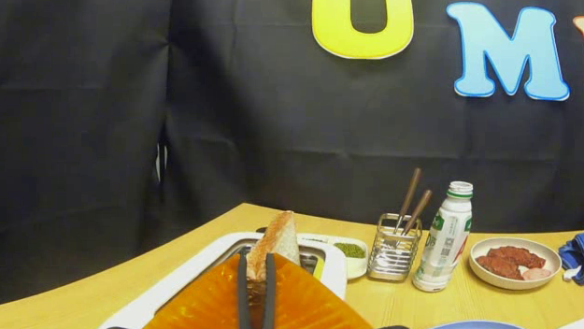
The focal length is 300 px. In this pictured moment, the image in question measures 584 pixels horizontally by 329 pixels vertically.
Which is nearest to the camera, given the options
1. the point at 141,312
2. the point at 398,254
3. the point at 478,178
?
the point at 141,312

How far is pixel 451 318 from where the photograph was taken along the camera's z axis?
0.333 metres

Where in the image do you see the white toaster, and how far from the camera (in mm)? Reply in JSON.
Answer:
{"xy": [165, 291], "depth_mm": 172}

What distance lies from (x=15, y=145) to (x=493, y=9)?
4.160 ft

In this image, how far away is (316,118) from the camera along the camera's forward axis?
0.760 m

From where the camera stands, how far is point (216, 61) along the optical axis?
78.5 centimetres

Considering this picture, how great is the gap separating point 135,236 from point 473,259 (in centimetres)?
87.5

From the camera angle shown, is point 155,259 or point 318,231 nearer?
point 155,259

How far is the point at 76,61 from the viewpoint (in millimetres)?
542

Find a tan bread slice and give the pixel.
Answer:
[278, 238]

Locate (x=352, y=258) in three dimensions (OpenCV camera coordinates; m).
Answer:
(0.113, 0.196, 0.515)

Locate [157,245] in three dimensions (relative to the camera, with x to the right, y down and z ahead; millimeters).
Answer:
(-442, 327, 914)

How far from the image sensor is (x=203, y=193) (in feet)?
2.862

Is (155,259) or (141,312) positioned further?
(155,259)

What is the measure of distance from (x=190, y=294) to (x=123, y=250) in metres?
0.838

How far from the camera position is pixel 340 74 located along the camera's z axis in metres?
0.734

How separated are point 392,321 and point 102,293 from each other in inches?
16.39

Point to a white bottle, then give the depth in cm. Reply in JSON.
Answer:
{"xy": [445, 238], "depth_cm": 38.3}

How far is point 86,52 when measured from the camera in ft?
1.840

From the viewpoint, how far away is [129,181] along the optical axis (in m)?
0.763
